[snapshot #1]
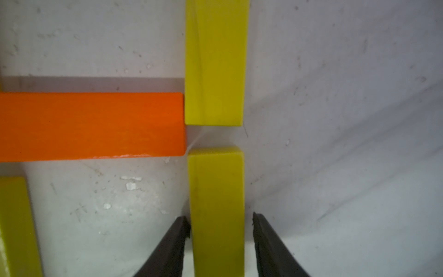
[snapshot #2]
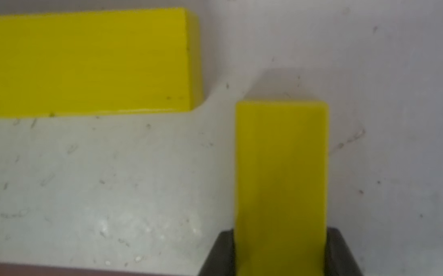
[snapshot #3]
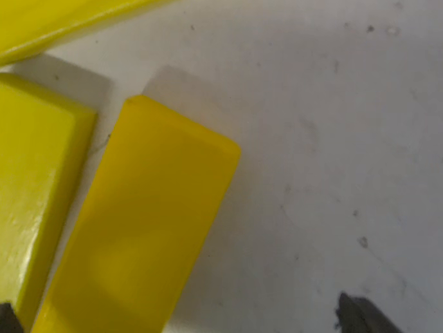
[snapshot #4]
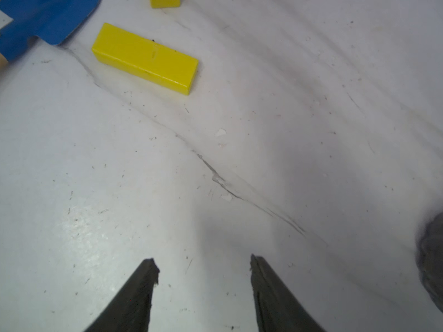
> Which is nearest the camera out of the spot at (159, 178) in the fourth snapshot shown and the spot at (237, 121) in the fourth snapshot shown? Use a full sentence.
Between the spot at (237, 121) in the fourth snapshot shown and the spot at (159, 178) in the fourth snapshot shown, the nearer to the camera turns out to be the spot at (159, 178) in the fourth snapshot shown.
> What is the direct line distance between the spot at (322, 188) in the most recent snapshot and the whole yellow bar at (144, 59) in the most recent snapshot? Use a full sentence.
The 3D distance between the spot at (322, 188) in the most recent snapshot and the whole yellow bar at (144, 59) in the most recent snapshot comes to 8.0 in.
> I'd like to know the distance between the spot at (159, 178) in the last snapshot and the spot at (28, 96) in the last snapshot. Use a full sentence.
The distance from the spot at (159, 178) in the last snapshot to the spot at (28, 96) in the last snapshot is 5.2 in.
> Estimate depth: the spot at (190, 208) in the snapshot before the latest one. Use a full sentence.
The z-distance from the camera to the spot at (190, 208) in the snapshot before the latest one is 4.1 in.
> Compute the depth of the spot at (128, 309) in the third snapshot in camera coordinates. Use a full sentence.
The spot at (128, 309) in the third snapshot is at a depth of 4.3 in.
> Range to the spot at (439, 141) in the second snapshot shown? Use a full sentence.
The depth of the spot at (439, 141) in the second snapshot shown is 3.3 in.
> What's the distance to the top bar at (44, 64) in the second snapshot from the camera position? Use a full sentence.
Measured from the camera, the top bar at (44, 64) in the second snapshot is 3.5 in away.
